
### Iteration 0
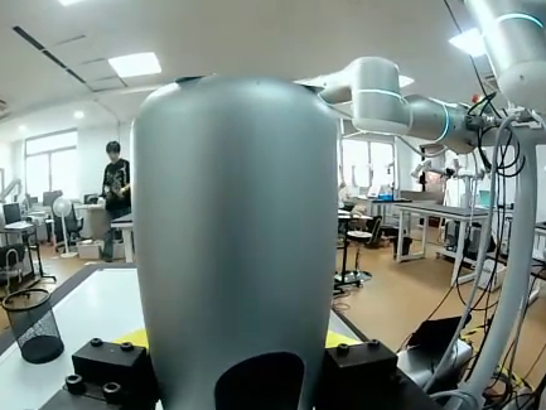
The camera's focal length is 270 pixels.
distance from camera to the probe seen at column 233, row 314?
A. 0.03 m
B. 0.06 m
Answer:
B
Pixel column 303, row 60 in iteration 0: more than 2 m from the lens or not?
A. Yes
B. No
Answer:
A

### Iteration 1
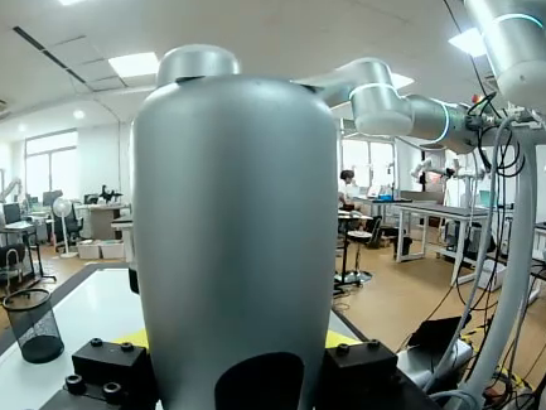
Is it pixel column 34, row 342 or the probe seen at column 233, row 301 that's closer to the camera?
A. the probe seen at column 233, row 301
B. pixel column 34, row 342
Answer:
A

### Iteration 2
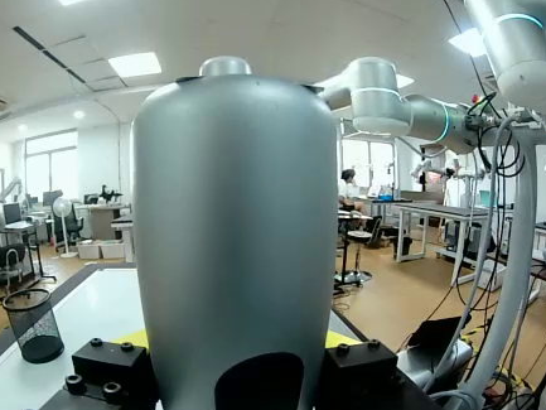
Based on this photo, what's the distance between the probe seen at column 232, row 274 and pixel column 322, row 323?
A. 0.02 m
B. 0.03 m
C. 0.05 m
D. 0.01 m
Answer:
B
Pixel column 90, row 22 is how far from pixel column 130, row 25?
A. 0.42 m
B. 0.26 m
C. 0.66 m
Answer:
A
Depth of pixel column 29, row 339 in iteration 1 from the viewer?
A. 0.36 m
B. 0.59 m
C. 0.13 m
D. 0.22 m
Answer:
D

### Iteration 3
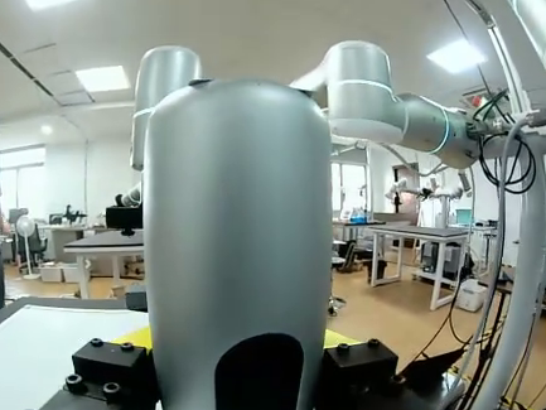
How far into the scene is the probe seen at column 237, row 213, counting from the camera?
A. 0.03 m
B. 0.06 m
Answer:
B
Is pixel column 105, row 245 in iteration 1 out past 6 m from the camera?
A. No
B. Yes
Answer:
A

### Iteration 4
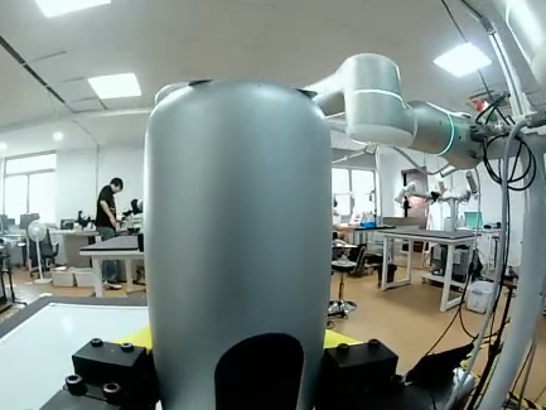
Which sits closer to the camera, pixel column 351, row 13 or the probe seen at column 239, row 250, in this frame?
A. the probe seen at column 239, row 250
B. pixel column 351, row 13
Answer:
A
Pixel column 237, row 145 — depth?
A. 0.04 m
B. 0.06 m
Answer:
B
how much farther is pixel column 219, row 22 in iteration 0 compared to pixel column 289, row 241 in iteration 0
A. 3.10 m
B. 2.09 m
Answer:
B
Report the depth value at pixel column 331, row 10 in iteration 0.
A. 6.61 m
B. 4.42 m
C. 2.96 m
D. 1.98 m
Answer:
D
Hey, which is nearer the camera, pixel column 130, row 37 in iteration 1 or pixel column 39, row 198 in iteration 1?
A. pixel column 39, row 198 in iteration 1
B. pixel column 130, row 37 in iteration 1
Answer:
B
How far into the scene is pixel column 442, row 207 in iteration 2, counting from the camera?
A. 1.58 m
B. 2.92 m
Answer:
B
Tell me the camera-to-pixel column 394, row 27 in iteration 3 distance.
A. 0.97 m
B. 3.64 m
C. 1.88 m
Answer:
C
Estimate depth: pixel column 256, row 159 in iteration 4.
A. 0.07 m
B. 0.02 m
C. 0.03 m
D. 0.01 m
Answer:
A
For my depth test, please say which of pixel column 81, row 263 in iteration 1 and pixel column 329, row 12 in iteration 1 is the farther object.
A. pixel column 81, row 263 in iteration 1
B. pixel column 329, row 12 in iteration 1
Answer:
A
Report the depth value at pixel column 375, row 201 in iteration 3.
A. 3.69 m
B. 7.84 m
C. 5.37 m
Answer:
C
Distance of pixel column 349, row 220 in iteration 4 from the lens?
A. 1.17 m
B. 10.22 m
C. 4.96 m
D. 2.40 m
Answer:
C
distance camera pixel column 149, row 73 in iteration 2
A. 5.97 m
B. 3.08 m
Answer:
B
